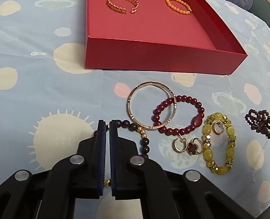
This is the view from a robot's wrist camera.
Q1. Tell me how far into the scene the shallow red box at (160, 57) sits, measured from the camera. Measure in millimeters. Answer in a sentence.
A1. The shallow red box at (160, 57) is at a depth of 202 millimeters.

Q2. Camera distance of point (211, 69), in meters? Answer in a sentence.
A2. Point (211, 69) lies at roughly 0.247 meters from the camera.

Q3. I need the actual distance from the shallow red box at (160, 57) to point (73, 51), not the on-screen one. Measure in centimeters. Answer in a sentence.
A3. Measured point to point, the shallow red box at (160, 57) and point (73, 51) are 10.6 centimeters apart.

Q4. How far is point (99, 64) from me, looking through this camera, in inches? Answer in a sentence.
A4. The z-distance from the camera to point (99, 64) is 7.7 inches.

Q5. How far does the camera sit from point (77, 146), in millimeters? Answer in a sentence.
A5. The estimated depth of point (77, 146) from the camera is 157 millimeters.

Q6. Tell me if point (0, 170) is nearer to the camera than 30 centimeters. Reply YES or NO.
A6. YES

